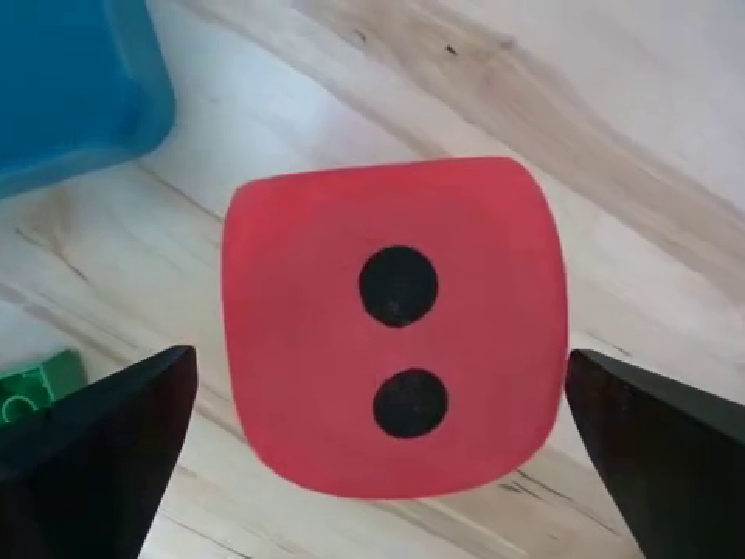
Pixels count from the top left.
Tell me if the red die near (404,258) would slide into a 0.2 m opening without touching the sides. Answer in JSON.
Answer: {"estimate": true}
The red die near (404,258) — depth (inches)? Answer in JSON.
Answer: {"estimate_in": 4.4}
